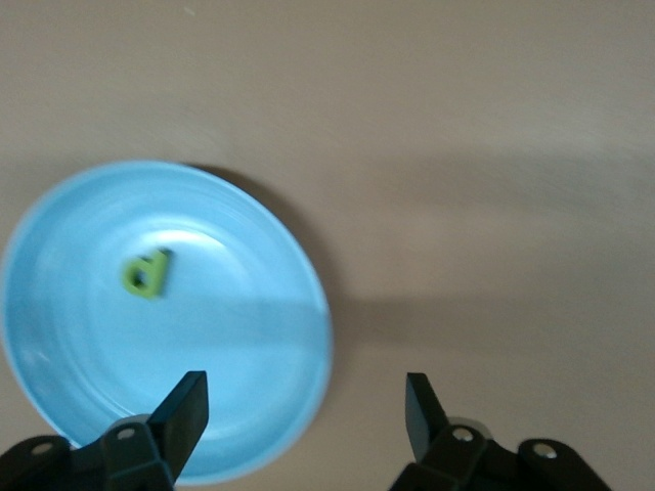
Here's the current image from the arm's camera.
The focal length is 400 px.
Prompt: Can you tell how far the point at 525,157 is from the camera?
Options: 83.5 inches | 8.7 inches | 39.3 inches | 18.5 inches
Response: 8.7 inches

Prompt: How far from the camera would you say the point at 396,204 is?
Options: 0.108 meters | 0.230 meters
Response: 0.230 meters

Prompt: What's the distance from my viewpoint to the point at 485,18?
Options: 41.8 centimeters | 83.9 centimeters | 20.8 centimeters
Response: 20.8 centimeters

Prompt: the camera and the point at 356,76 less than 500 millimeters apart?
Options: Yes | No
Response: Yes

